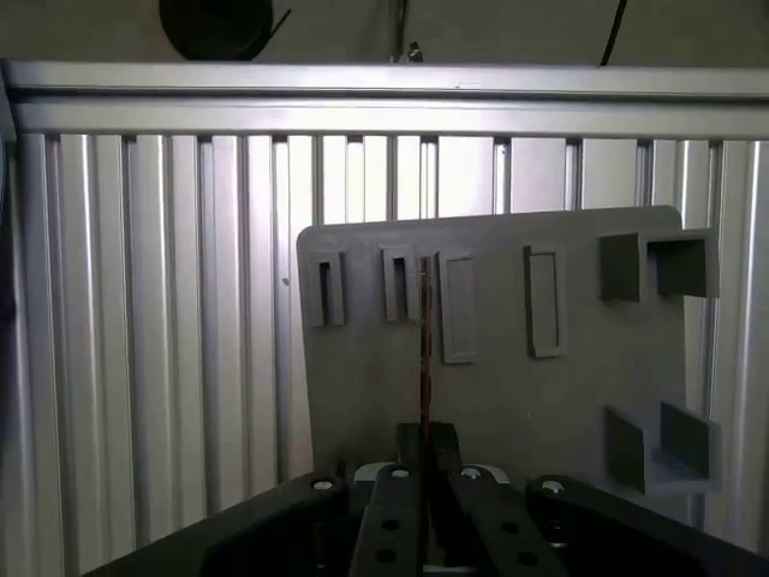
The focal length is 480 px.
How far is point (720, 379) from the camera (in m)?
0.27
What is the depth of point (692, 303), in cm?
26.2
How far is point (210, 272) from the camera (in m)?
0.25
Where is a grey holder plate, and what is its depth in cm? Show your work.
Location: (537, 348)
Edges: (306, 367), (683, 347)
Span in pixels = √((683 − 306)² + (367 − 347)²) = 378 px
True span ≈ 20.5 cm
Depth = focal length × true span / span in pixels = 480 × 20.5 / 378 = 26.0 cm
